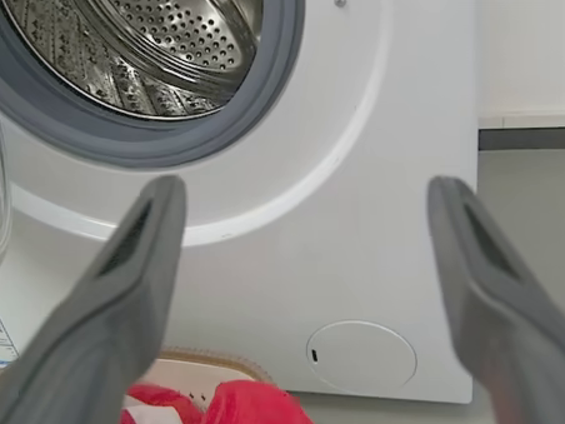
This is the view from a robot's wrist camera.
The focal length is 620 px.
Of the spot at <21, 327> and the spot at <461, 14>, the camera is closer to the spot at <461, 14>.
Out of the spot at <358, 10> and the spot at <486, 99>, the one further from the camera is the spot at <486, 99>.
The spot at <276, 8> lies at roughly 47 centimeters from the camera.
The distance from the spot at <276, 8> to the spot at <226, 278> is 28 centimeters.
